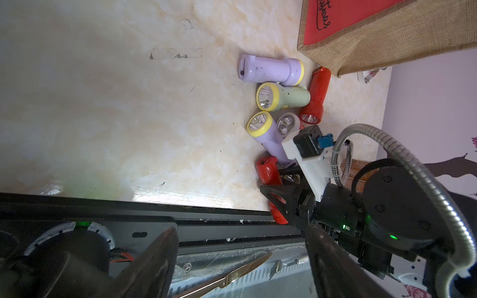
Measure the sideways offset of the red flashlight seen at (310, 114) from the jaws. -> 14.5 cm right, roughly.
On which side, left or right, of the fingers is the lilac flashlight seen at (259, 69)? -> Right, that's it.
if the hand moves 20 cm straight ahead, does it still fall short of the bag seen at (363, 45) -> yep
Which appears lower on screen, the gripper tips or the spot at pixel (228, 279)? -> In the photo, the spot at pixel (228, 279) appears lower than the gripper tips.
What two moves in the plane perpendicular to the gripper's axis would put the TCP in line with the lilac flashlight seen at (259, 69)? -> Go 2.9 cm right and 6.7 cm up.
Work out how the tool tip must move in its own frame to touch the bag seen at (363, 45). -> It's 26.6 cm right, 10.4 cm up and 34.7 cm forward.
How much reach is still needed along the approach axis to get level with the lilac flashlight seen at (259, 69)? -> Estimated 21.3 cm.
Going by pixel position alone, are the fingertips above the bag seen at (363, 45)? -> Nope.
